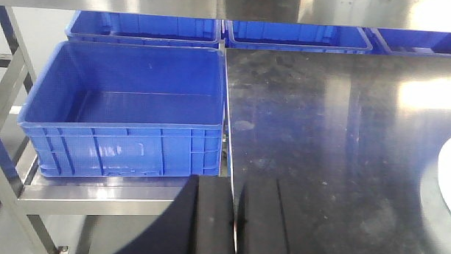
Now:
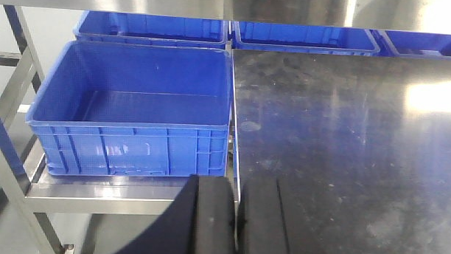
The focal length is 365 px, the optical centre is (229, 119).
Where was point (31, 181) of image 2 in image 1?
[23, 183]
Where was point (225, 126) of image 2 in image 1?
[219, 125]
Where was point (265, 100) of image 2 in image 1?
[259, 99]
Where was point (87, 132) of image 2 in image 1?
[80, 133]
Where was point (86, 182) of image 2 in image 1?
[80, 183]
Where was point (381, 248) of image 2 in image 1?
[375, 245]
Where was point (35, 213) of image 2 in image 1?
[28, 216]
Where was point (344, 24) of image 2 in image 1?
[337, 22]
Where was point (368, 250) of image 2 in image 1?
[362, 247]
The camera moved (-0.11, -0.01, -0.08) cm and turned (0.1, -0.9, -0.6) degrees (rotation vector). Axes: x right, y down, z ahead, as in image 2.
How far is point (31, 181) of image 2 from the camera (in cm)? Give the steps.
In image 1: (23, 183)
Lens distortion: small
Corrected for the turn = (23, 183) rotated by (-0.1, 0.9, 0.6) degrees = (30, 181)
Parallax in x = 30 - 31 = -1 px, too small to triangulate
Depth ~ 84.3 cm
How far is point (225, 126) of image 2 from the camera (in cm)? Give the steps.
In image 1: (219, 125)
Lens distortion: small
Corrected for the turn = (219, 125) rotated by (-0.1, 0.9, 0.6) degrees = (225, 126)
Parallax in x = 225 - 225 = 0 px, too small to triangulate
Depth ~ 78.2 cm
